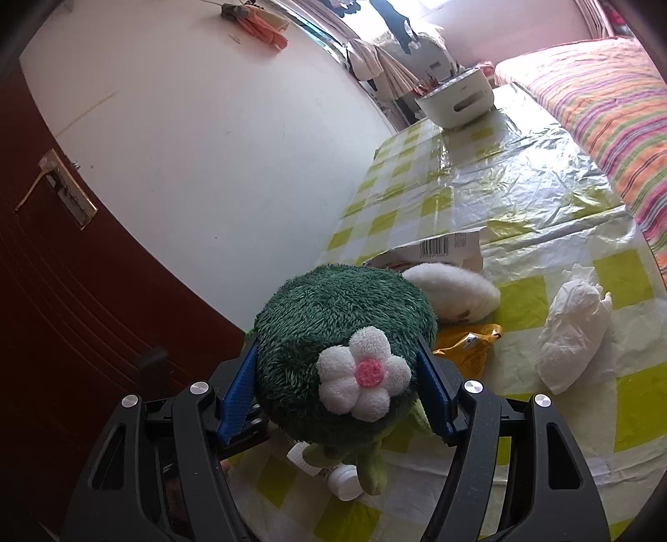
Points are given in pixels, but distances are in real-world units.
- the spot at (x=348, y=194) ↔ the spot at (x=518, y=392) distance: 37.0 inches
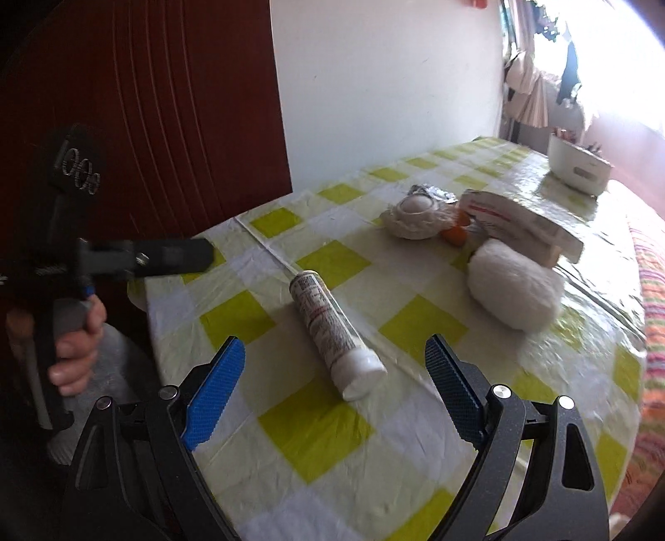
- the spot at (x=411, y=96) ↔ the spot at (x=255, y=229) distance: 27.8 inches
